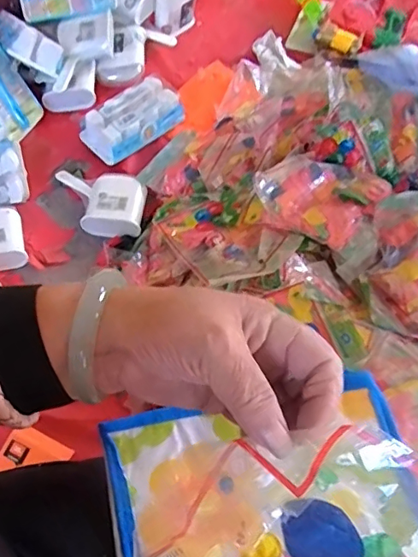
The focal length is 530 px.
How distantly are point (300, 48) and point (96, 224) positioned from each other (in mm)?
621

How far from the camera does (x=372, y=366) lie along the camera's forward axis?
77.6 centimetres

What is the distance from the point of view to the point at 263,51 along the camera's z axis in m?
1.206

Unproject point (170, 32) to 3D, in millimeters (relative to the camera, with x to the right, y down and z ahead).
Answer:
(-94, -510, 1226)

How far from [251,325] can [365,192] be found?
0.726 metres

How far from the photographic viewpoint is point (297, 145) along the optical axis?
1.043 metres

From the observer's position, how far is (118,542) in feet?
1.066

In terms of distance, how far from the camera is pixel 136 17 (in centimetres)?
114.9

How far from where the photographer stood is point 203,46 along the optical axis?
1.189 m

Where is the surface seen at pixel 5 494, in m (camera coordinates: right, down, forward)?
(-0.154, 0.165, 0.368)

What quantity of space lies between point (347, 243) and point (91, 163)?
0.496 meters

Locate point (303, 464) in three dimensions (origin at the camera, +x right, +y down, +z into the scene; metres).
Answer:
(0.043, 0.087, 0.249)

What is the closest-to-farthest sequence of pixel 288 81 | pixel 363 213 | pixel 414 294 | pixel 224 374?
1. pixel 224 374
2. pixel 414 294
3. pixel 363 213
4. pixel 288 81

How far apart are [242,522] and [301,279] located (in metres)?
0.601

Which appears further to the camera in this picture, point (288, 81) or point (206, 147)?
point (288, 81)

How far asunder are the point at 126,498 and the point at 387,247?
0.654 metres

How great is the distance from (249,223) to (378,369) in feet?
1.001

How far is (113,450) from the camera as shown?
0.345 m

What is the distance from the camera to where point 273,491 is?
0.837 feet

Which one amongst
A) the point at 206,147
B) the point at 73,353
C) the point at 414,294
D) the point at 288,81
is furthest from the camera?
the point at 288,81

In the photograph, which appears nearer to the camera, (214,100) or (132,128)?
(132,128)

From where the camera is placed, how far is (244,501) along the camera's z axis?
26.2 cm

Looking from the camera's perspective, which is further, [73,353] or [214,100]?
[214,100]
